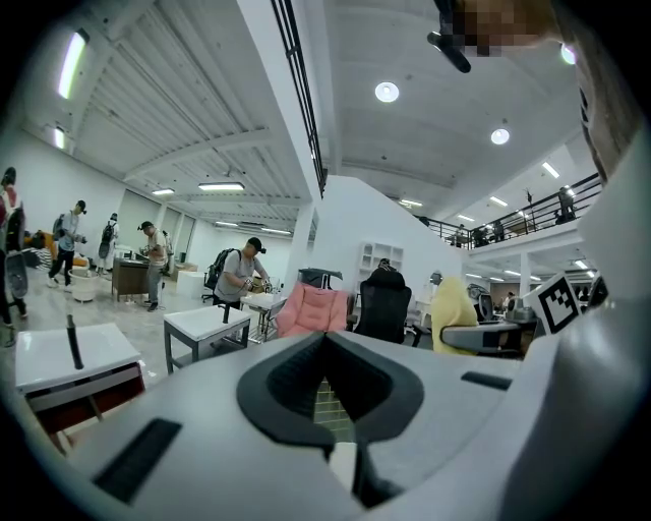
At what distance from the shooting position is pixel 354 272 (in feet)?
11.56

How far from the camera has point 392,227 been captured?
3687 mm

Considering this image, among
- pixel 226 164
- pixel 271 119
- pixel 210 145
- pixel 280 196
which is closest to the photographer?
pixel 271 119

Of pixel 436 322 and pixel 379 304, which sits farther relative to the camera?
pixel 379 304

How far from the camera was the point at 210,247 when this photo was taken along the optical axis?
5431 mm

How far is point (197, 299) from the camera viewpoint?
3308 millimetres

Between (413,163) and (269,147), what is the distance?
20.331 feet

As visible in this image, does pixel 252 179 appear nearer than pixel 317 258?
Yes

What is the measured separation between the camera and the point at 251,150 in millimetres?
1928

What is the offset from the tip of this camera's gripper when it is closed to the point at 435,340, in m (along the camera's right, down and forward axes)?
(0.151, 0.066, 0.064)

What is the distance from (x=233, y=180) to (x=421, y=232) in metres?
4.71

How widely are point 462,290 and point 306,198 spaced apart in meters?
3.05

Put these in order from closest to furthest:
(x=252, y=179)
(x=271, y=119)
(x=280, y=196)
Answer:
(x=271, y=119) < (x=252, y=179) < (x=280, y=196)

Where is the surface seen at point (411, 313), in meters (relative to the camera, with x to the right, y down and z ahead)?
(2.042, 1.339, 3.180)

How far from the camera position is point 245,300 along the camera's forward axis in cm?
190.5

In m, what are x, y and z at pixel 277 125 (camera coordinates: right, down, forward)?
(-0.475, -1.330, 1.232)

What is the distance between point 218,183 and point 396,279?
3.42 metres

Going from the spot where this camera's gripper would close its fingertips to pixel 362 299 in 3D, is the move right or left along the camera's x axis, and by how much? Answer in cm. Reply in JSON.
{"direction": "right", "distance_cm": 38.0}

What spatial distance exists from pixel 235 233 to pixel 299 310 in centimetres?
553.0

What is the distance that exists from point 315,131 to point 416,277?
399.7 centimetres

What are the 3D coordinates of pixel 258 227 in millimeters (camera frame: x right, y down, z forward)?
(-2531, -1144, 5615)

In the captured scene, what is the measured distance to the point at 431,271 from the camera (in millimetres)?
3424

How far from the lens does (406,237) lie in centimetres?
361.6

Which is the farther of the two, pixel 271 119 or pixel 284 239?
pixel 284 239

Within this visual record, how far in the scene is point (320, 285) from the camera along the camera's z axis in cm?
227.7

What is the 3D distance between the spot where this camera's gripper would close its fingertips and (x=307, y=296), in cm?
171.8

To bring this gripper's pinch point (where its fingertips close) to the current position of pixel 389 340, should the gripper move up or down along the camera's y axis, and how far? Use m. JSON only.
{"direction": "down", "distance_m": 0.740}
